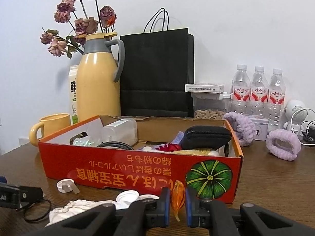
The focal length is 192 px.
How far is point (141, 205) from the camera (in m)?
0.091
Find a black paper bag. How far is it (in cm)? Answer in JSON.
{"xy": [156, 74], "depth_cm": 57.0}
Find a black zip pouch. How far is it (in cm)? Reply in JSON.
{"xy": [208, 135], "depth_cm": 28.0}
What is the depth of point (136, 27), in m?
0.630
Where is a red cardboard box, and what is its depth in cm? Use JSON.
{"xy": [136, 171], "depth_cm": 24.8}
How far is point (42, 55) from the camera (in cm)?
77.3
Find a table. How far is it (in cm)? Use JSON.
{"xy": [292, 192], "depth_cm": 26.9}
